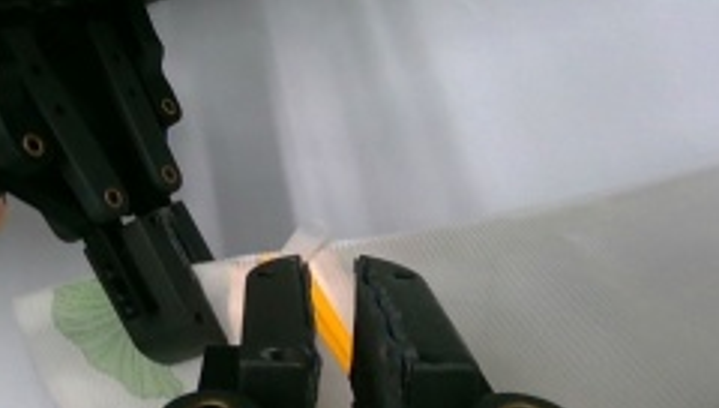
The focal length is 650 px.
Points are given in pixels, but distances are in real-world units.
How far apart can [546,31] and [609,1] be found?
2.6 cm

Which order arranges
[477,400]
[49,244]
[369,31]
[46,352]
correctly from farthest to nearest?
[369,31] → [49,244] → [46,352] → [477,400]

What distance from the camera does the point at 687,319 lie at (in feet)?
0.70

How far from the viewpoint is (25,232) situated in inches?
9.31

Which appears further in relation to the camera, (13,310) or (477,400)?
(13,310)

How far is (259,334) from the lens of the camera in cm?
8.1

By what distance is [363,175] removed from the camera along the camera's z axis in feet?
0.79

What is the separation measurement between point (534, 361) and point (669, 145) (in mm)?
89

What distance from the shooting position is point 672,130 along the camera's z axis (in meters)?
0.24

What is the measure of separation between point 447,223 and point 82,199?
0.13 m

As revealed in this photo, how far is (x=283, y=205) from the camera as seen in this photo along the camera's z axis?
0.24m

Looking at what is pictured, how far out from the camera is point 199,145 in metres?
0.25

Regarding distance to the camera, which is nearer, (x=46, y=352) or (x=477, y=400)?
(x=477, y=400)

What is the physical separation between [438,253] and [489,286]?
0.02m

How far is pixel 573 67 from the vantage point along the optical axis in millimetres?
254

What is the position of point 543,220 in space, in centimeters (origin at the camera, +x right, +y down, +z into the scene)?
(6.0, 0.6, 23.0)

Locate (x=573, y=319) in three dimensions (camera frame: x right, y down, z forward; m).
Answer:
(0.067, 0.037, 0.215)

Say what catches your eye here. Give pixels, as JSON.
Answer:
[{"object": "zipper", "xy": [325, 322]}]
